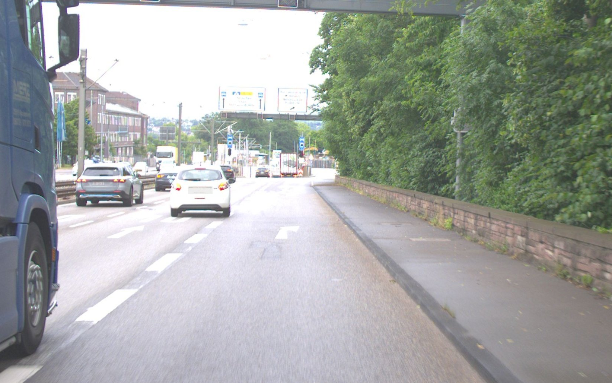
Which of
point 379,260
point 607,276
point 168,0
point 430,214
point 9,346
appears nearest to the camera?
point 9,346

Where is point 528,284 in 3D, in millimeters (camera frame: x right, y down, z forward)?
(2738, 1130, 15671)

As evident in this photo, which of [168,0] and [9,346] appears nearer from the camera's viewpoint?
[9,346]

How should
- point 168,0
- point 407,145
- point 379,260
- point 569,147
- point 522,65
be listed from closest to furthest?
point 569,147 → point 379,260 → point 522,65 → point 168,0 → point 407,145

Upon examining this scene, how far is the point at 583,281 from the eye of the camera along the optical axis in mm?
15154

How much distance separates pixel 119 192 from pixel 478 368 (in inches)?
1321

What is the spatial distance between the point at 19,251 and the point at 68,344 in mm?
1754

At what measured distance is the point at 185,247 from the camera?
903 inches

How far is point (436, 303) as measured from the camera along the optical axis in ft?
45.5

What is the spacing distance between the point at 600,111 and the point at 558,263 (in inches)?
86.9

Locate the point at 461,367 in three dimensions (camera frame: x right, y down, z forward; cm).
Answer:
(121, 135, 988)

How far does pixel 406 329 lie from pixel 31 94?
14.0ft

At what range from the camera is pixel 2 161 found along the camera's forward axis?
8905mm

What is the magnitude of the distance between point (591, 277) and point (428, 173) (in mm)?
24990

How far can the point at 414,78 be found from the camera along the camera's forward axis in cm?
4129

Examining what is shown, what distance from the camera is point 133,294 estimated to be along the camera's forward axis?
14883 mm

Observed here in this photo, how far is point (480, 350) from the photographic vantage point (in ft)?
33.8

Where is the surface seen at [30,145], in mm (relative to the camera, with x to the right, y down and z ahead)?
(-2117, -350, 9821)

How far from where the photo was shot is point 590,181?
57.6 feet

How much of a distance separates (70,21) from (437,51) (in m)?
32.4

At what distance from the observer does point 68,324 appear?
12121mm

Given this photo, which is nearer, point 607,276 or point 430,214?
point 607,276

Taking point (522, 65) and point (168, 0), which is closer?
point (522, 65)
